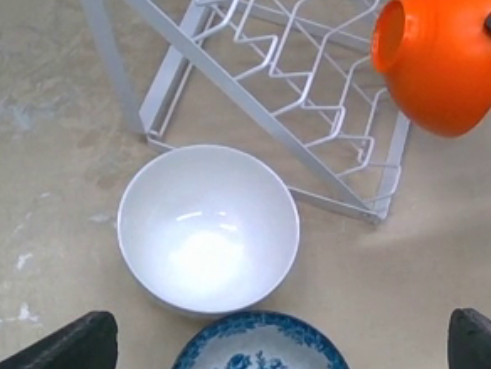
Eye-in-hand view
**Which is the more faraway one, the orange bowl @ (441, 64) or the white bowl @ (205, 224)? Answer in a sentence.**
Between the orange bowl @ (441, 64) and the white bowl @ (205, 224), the greater distance from the camera belongs to the white bowl.

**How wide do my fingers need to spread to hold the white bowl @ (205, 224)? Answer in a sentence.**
The width of the white bowl @ (205, 224) is 0.117 meters.

